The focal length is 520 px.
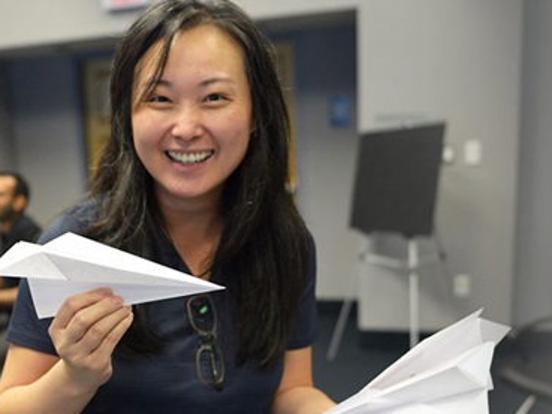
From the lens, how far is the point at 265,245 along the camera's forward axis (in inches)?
25.3

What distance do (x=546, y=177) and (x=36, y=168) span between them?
2.60 metres

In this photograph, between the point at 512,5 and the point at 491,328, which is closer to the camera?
the point at 491,328

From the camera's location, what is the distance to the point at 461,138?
1.12 metres

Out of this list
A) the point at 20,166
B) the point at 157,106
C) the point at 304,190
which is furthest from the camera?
the point at 20,166

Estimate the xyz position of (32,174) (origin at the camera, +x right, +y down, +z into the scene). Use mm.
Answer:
(-1389, -189, 2759)

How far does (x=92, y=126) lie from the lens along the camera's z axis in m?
2.99

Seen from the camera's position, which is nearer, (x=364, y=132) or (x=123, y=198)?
(x=123, y=198)

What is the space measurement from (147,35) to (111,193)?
0.18 meters

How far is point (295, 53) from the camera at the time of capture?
194cm

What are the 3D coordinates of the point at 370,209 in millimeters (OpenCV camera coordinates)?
(244, 8, 1462)

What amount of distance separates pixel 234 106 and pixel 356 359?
0.78 metres

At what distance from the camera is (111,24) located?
3.13 ft

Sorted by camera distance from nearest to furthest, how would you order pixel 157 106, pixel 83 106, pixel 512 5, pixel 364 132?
pixel 157 106 → pixel 512 5 → pixel 364 132 → pixel 83 106

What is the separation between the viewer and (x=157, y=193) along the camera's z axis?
23.0 inches

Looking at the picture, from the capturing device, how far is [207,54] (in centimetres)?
46

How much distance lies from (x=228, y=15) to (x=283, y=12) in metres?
0.41

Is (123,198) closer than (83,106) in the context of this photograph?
Yes

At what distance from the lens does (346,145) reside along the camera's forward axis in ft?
5.31

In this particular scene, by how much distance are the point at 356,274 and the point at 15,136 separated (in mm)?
1803

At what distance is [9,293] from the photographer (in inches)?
68.2

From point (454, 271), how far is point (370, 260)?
235mm

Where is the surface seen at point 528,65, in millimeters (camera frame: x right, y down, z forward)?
(431, -249, 996)
